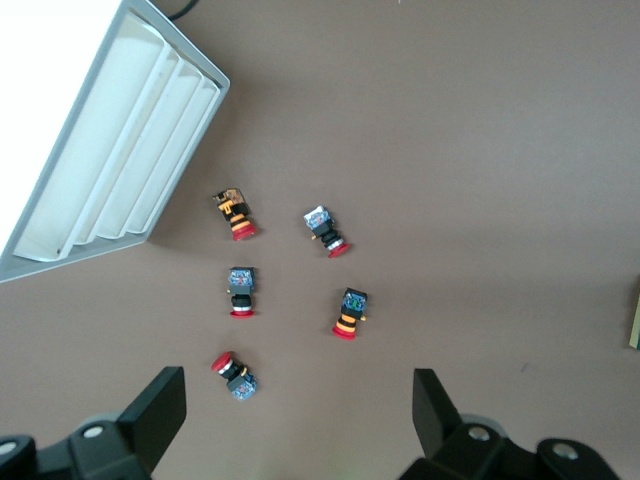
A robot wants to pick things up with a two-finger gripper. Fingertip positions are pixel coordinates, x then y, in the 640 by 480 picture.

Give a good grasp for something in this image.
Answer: [[312, 240], [340, 222]]

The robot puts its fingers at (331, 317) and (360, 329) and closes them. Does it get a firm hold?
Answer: Yes

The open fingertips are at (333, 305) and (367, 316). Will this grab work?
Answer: Yes

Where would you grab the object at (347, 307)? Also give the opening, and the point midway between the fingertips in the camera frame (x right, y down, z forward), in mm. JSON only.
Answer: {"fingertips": [[333, 306], [366, 317]], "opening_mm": 55, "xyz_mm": [43, 107, 617]}

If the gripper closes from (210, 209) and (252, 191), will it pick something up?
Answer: Yes

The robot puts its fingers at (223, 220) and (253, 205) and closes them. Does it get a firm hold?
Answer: Yes

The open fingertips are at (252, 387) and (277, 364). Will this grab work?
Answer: No

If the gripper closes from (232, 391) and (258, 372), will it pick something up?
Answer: Yes

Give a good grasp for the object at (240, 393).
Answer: [[224, 381], [250, 362]]

